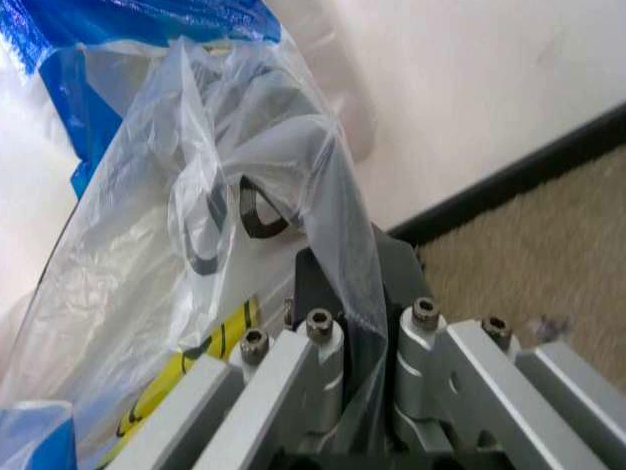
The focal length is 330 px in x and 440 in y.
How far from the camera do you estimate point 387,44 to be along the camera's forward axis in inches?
13.88

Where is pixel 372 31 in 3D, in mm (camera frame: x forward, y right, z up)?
(345, 64, 163)

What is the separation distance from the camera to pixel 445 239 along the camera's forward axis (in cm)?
50.9

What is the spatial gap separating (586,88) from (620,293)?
0.184 meters

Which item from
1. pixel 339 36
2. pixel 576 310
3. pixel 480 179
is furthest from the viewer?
pixel 480 179

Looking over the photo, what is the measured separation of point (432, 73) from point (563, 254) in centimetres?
24.5

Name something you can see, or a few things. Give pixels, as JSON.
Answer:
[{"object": "garbage bag", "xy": [194, 264]}]

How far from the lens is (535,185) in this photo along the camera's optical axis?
458 millimetres

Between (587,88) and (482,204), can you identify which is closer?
(587,88)

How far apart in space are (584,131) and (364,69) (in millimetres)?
301

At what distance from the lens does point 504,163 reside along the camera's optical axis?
1.462 feet

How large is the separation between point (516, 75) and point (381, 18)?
0.173 m

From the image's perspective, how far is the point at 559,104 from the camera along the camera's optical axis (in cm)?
39.8

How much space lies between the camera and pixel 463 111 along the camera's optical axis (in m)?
0.401

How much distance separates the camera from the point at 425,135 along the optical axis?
41.8cm

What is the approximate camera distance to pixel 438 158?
0.438m

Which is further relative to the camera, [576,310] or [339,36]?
[576,310]

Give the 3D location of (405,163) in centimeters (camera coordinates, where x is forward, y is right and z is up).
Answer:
(44.1, 12.6, 7.3)
